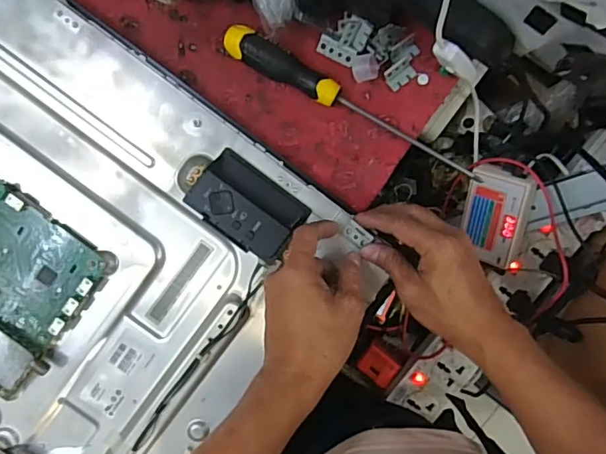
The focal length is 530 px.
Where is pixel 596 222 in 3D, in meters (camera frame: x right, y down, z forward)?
(0.304, -0.005, 0.533)

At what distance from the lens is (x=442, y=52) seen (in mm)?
407

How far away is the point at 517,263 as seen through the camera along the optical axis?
570 millimetres

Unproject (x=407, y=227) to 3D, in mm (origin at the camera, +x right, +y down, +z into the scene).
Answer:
(83, 1, 417)

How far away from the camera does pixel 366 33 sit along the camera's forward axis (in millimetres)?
442

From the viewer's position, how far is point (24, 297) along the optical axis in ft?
1.553

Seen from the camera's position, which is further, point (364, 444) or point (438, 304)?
point (364, 444)

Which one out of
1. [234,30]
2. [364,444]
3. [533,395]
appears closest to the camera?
[533,395]

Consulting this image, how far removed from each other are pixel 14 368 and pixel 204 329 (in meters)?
0.159

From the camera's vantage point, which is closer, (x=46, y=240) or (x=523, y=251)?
(x=46, y=240)

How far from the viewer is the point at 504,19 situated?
15.82 inches

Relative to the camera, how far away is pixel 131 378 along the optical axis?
0.485 meters

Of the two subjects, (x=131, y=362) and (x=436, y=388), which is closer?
(x=131, y=362)

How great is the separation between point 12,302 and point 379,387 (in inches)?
15.15

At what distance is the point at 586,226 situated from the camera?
1.782 feet

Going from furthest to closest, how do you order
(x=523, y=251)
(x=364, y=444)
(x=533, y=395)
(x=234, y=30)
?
(x=523, y=251), (x=364, y=444), (x=234, y=30), (x=533, y=395)

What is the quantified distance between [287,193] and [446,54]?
0.561ft

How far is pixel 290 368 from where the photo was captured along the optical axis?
377 mm

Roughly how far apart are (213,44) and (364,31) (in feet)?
0.433

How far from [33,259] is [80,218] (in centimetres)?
5.1

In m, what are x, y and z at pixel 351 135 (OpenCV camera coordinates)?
(0.043, -0.081, 0.469)

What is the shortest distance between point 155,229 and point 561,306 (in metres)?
0.420

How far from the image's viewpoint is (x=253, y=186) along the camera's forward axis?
0.459 m
